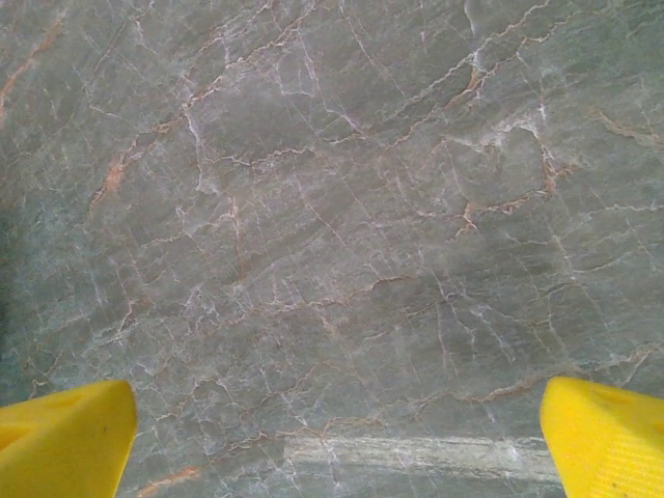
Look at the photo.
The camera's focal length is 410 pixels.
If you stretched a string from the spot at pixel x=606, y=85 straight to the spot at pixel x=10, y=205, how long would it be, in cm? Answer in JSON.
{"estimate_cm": 33.3}
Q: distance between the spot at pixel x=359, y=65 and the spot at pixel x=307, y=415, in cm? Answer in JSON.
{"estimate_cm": 15.7}
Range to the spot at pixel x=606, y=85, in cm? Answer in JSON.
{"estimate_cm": 13.7}
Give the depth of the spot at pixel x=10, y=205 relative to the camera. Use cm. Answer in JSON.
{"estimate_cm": 26.4}
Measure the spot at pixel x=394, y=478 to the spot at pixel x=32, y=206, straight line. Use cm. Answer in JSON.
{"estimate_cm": 26.5}
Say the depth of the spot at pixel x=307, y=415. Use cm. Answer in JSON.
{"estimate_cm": 18.7}
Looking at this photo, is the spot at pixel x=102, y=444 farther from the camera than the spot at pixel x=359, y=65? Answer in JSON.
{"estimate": false}
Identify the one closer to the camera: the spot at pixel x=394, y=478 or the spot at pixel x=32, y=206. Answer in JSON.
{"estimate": "spot at pixel x=394, y=478"}
